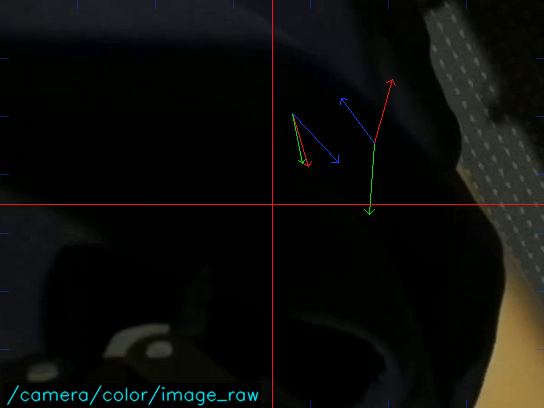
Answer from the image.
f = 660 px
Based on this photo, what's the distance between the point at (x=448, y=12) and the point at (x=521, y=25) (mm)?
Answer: approx. 123 mm
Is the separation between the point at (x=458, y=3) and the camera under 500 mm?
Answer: no
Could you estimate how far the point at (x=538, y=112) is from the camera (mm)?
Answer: approx. 1152 mm
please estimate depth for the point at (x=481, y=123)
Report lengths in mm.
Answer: approx. 1177 mm
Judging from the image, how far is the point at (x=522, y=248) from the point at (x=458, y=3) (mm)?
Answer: approx. 460 mm
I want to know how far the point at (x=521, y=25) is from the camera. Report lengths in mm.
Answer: approx. 1121 mm
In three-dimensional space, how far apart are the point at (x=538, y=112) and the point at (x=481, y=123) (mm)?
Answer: approx. 96 mm
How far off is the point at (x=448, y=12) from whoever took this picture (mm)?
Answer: approx. 1139 mm
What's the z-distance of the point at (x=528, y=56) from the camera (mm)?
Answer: approx. 1132 mm
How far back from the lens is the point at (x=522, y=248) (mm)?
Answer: approx. 1220 mm
